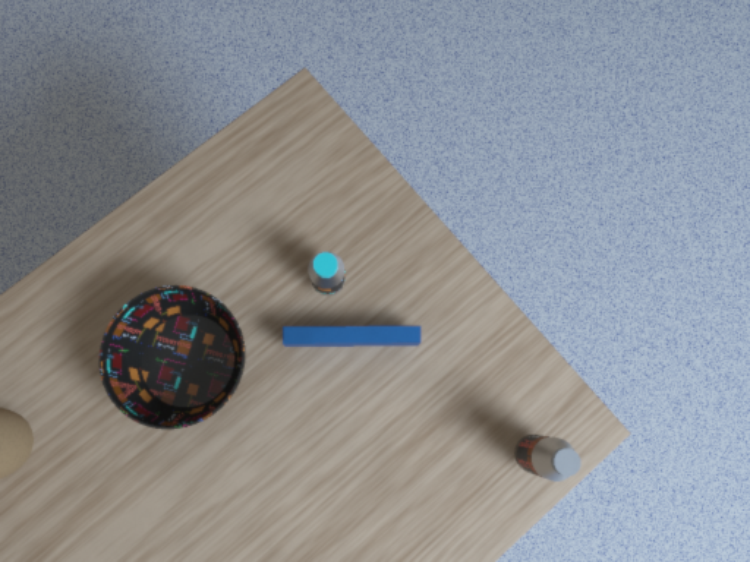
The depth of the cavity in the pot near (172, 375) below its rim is 7.9 cm.
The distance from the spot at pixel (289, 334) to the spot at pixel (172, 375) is 17.0 cm.
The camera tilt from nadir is 11°.
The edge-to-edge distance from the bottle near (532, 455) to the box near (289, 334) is 18.3 cm.
